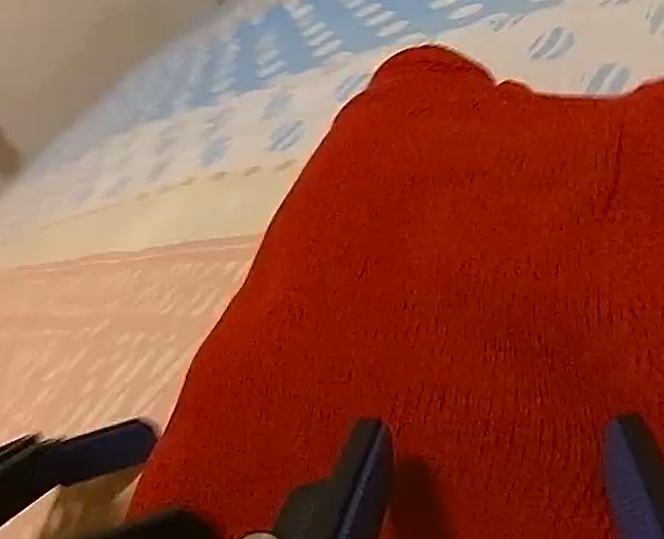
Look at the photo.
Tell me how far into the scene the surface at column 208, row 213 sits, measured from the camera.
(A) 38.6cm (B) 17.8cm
A
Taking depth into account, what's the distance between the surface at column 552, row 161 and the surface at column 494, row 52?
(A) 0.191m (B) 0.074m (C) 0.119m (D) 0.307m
A
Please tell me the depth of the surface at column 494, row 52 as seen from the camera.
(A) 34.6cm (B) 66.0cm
A
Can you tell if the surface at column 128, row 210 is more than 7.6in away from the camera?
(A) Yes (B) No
A
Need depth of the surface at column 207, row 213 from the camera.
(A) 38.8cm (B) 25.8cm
A
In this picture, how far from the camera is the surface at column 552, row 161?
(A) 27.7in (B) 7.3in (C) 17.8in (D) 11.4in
B
